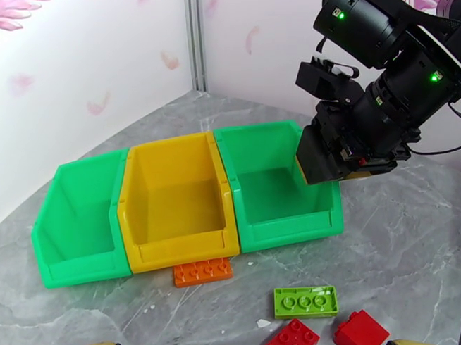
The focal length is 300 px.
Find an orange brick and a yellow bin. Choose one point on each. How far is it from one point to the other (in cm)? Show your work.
Orange brick: pixel (204, 270), depth: about 31.6 cm
Yellow bin: pixel (182, 251), depth: about 30.0 cm
Offset across the image: about 3.0 cm
Depth offset = 31.6 - 30.0 = 1.6 cm
Straight-line distance = sqrt(offset across the image^2 + depth offset^2) = sqrt(3.0^2 + 1.6^2) = 3.4 cm
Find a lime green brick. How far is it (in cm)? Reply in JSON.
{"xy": [305, 301], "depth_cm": 29.0}
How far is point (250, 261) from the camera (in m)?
0.338
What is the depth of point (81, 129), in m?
0.525
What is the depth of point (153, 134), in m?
0.561
